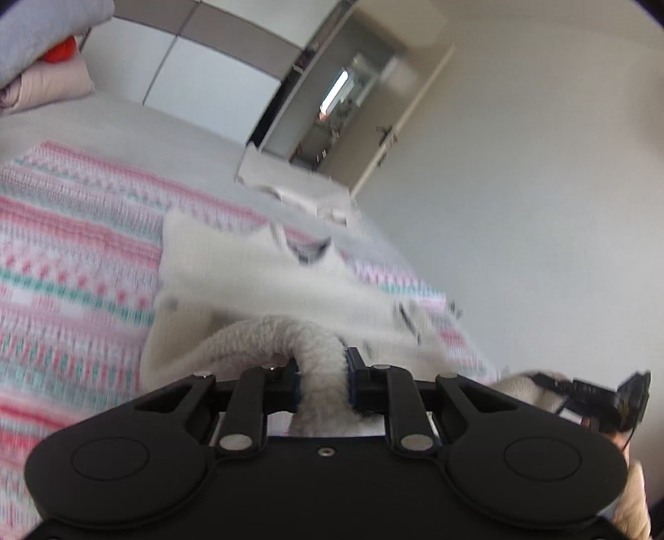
Of pixel x=354, y=28 and pixel x=200, y=85, which lies nearer to the camera? -> pixel x=200, y=85
Of pixel x=459, y=219 and pixel x=172, y=394, which lies nearer to the camera? -> pixel x=172, y=394
camera to pixel x=416, y=255 distance pls
Use m. -> 1.81 m
Where along the depth axis is pixel x=231, y=47, counting from the camera? Use m. -> 1.54 m
How far is pixel x=231, y=47 from pixel x=459, y=219? Use m. -> 1.82 m
Can you tell how far pixel x=509, y=51 is from the camera? Use m. -> 1.36 m
